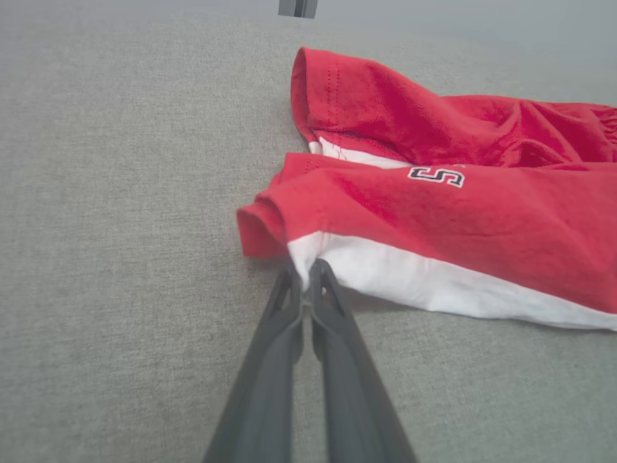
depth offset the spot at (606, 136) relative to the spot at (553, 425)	7.7 centimetres
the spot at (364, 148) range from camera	19.7 centimetres
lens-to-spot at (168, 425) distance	11.8 centimetres
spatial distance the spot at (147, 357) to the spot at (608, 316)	21.5 centimetres
